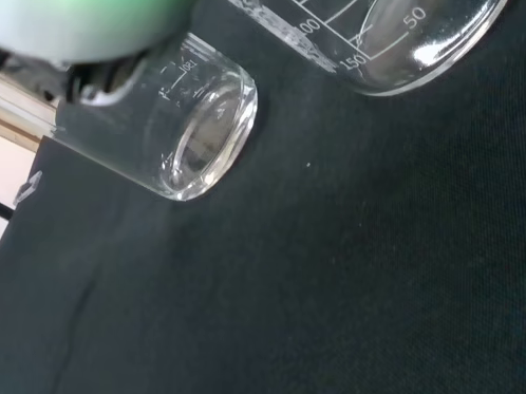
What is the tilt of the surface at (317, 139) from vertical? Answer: approx. 90 deg
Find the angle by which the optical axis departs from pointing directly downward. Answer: approx. 60 deg
